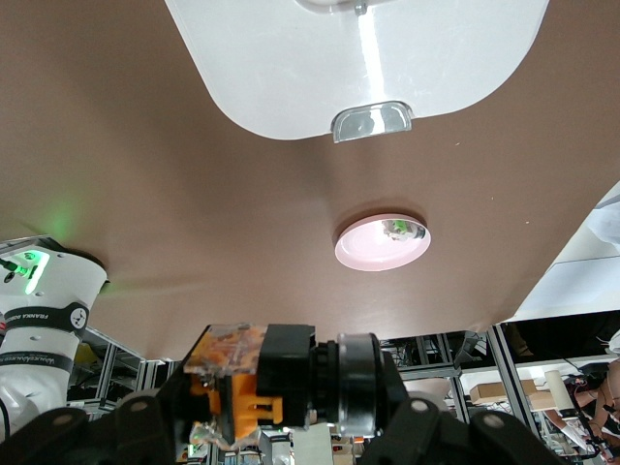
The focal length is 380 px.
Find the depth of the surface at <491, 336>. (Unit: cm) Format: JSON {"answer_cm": 114.4}
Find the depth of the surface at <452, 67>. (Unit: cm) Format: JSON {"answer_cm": 26.1}
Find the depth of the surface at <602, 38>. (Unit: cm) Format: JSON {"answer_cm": 41.4}
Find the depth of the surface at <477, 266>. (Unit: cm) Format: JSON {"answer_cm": 83.4}
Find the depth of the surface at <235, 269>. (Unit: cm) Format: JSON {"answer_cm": 78.5}
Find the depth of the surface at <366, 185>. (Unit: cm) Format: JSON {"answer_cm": 58.9}
